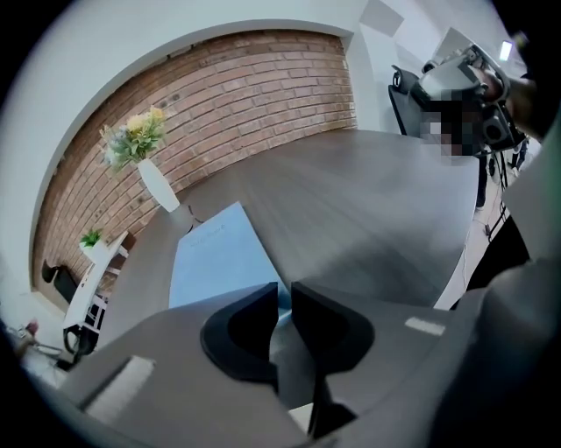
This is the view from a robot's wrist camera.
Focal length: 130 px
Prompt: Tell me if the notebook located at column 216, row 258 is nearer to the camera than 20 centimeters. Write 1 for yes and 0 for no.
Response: 1

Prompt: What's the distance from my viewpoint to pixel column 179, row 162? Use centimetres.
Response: Roughly 53.8 centimeters

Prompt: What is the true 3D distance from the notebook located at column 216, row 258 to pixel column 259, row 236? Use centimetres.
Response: Roughly 6.7 centimeters

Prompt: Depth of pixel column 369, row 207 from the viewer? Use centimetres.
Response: Roughly 17.0 centimeters

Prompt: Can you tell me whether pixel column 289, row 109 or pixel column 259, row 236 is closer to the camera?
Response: Pixel column 259, row 236

